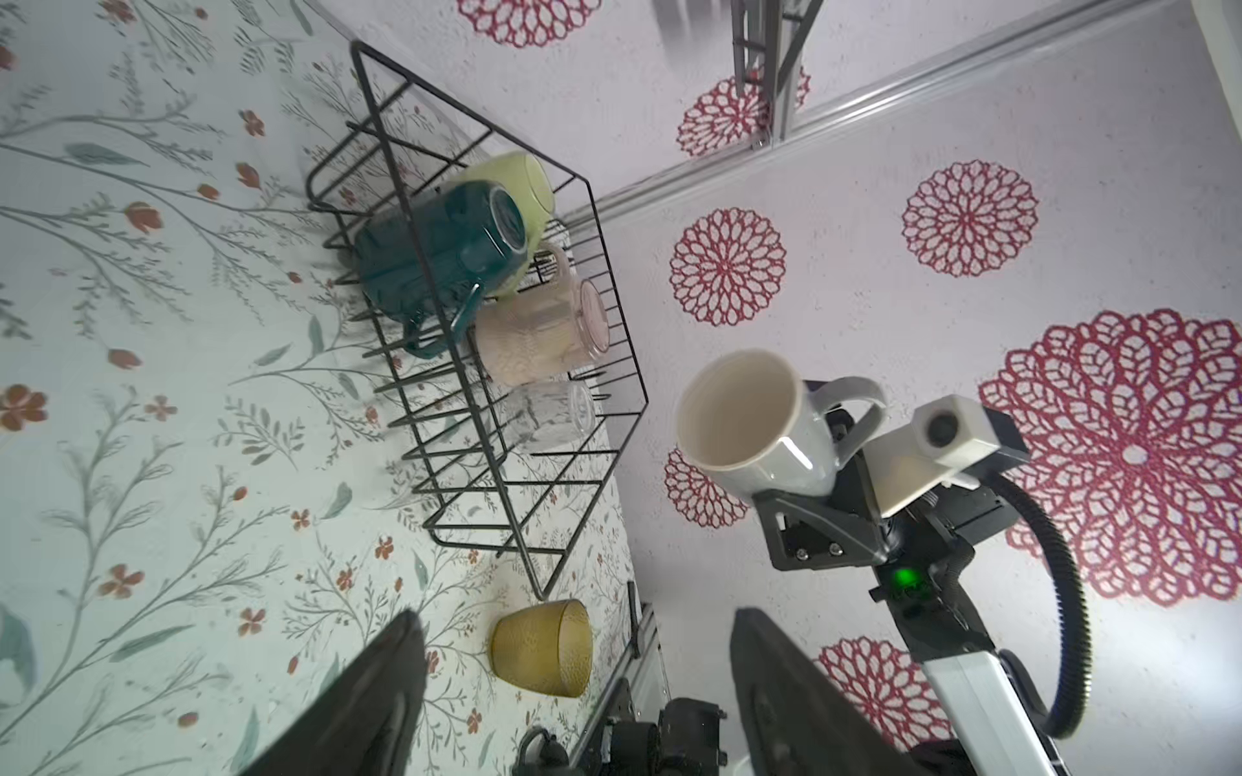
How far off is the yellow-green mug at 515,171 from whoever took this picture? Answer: ~15.4 inches
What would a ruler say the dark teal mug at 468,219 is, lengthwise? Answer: ~4.9 inches
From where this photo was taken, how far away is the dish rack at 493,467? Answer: ~10.6 inches
